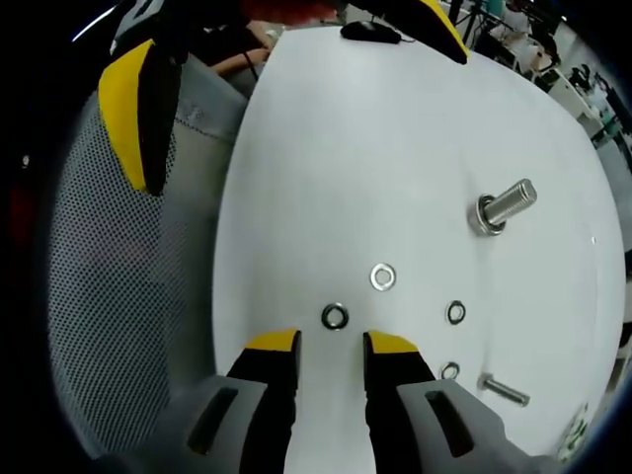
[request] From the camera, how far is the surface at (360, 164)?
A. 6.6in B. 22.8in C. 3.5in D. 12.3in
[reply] A
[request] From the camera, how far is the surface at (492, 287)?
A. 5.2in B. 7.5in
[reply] A
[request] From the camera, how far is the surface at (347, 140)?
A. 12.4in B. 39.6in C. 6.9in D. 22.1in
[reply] C
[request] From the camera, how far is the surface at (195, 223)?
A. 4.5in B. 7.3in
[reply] B
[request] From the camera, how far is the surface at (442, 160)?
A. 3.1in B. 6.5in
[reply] B
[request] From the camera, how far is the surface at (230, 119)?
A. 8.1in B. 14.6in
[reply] A
